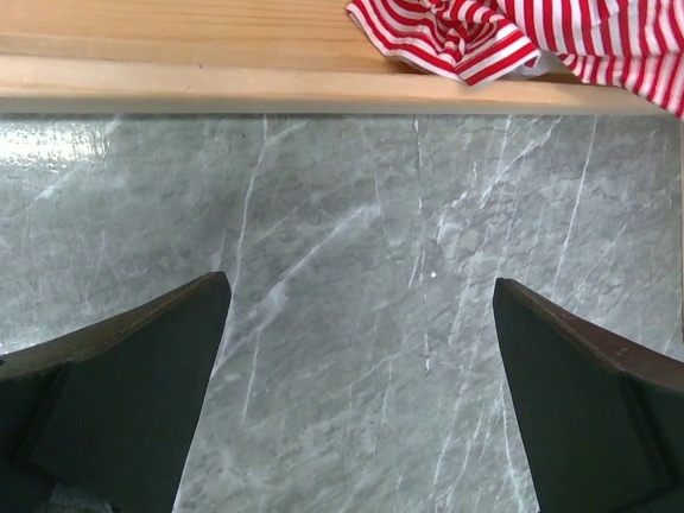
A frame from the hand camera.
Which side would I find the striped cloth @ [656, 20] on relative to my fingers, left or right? right
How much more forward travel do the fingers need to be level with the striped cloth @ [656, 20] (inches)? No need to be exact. 6 in
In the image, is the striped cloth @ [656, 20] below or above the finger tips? above
